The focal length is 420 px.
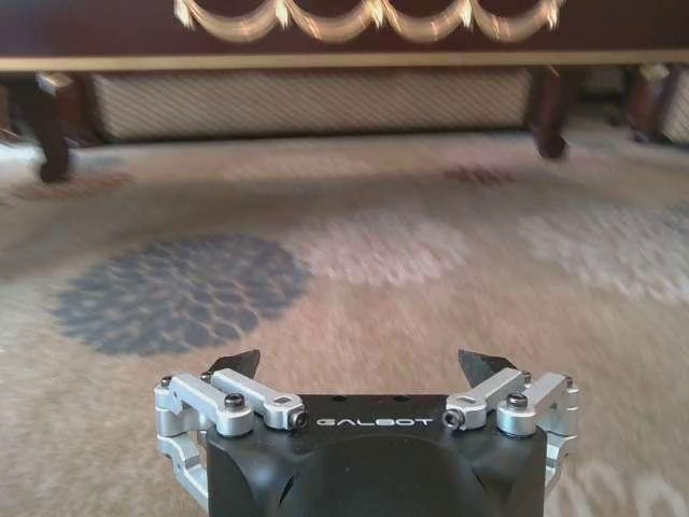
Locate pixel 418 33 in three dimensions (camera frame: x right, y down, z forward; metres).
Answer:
(0.095, -0.276, 0.509)

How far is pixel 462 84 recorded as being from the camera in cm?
165.5

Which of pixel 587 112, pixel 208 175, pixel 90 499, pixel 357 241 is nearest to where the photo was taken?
pixel 90 499

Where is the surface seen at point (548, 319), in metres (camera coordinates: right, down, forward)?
(0.278, 0.077, 0.560)

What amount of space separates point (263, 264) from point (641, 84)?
163.4 cm

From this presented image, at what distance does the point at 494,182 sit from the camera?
113.9 cm

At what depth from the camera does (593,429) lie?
0.398 metres

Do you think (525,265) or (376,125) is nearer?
(525,265)

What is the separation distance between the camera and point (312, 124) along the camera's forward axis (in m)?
1.654

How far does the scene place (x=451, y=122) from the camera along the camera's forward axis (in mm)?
1725

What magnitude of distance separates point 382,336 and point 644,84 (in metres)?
1.628

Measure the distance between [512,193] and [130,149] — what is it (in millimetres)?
1346

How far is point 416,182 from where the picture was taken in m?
1.145

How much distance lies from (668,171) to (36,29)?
4.944 ft

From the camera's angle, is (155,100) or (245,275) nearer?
(245,275)

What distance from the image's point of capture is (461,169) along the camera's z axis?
1.259 m

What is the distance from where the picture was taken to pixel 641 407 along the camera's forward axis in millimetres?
420

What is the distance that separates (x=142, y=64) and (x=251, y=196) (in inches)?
22.55

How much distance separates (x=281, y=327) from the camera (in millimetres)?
551

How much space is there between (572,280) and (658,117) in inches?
50.44

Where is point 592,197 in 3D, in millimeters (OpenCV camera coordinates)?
(613, -155, 1016)

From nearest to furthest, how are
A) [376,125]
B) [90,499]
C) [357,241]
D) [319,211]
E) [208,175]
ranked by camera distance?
[90,499] < [357,241] < [319,211] < [208,175] < [376,125]

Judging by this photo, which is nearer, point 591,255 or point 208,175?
point 591,255
